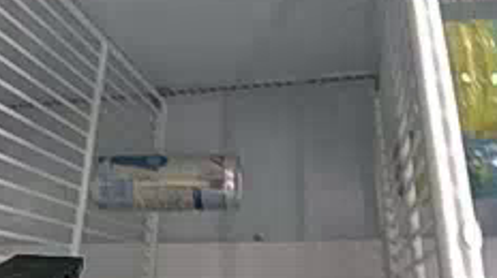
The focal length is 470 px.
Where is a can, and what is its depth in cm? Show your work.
Position in the image: (144, 180)
Edges: (97, 182), (241, 182)
Span in the image = 241 − 97 = 144 px
True span ≈ 12.9 cm
Distance = focal length × true span ÷ span in the image = 470 × 12.9 ÷ 144 = 42.1 cm
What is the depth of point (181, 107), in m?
0.63
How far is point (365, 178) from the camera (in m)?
0.56
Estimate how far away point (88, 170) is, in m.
0.42
